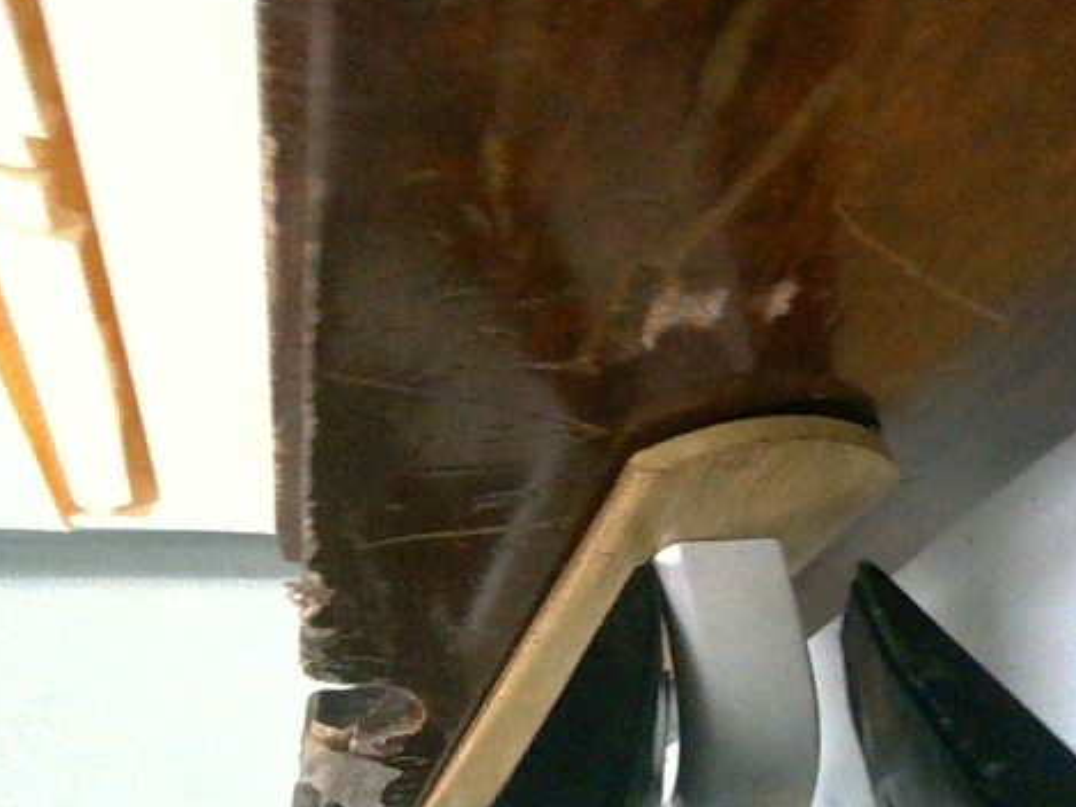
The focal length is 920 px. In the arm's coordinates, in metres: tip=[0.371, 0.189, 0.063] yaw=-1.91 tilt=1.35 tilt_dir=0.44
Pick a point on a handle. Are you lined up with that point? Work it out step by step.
Handle: pixel (733, 702)
Going straight down, the gripper lands at: (714, 584)
Gap right in the image ≈ 0.008 m
Gap up in the image ≈ -0.012 m
Image right, in the arm's axes = (cos(yaw), sin(yaw)) = (cos(-1.91), sin(-1.91)) = (-0.333, -0.943)
Image up, in the arm's axes = (-sin(yaw), cos(yaw)) = (0.943, -0.333)
Move = gap right * image right + gap up * image up = 0.008 * (-0.333, -0.943) + (-0.012) * (0.943, -0.333) = (-0.014, -0.004) m
Goal = tip + move = (0.371, 0.189) + (-0.014, -0.004) = (0.357, 0.185) m
Length of the move = sqrt((-0.014)^2 + (-0.004)^2) = 0.015 m
Lined up (within 0.02 m)? 0.015 < 0.02, so yes
